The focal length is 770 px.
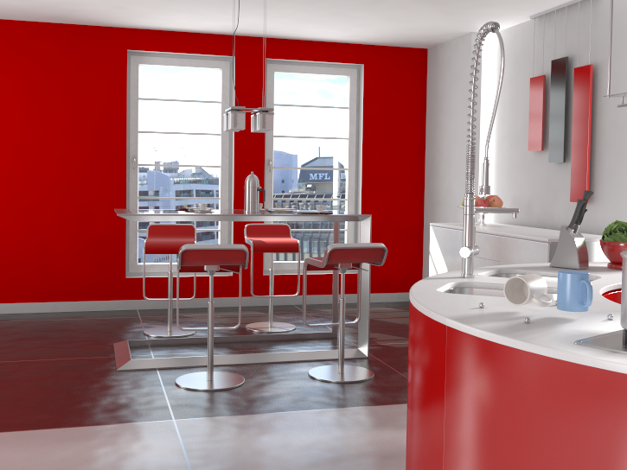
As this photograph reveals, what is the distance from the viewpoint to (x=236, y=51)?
23.8 ft

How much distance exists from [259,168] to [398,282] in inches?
73.2

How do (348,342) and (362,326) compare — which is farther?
(348,342)

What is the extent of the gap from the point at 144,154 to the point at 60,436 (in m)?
3.98

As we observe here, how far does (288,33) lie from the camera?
7.10m

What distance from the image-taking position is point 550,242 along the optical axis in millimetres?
4937

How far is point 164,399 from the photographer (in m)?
4.30

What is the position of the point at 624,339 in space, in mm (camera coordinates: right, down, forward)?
(678, 227, 1674)

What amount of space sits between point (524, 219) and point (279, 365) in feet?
8.58

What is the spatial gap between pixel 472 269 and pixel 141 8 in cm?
433

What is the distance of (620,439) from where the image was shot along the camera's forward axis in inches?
60.4

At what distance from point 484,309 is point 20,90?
226 inches

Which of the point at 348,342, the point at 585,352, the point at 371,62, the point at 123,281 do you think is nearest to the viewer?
the point at 585,352

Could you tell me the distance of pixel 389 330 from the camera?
6.37m

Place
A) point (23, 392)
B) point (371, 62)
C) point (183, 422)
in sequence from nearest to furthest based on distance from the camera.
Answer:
1. point (183, 422)
2. point (23, 392)
3. point (371, 62)

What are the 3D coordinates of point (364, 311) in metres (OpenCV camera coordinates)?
(0.36, 0.53, 5.37)

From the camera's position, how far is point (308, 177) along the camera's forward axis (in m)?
7.68

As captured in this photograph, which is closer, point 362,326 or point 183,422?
point 183,422

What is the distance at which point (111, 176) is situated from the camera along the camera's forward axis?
23.1ft

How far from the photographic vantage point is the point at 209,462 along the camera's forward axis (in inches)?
132

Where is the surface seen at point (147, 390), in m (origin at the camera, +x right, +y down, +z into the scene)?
(-0.96, 0.90, 4.48)

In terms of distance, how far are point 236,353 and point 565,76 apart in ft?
10.5

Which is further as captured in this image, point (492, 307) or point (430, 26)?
point (430, 26)
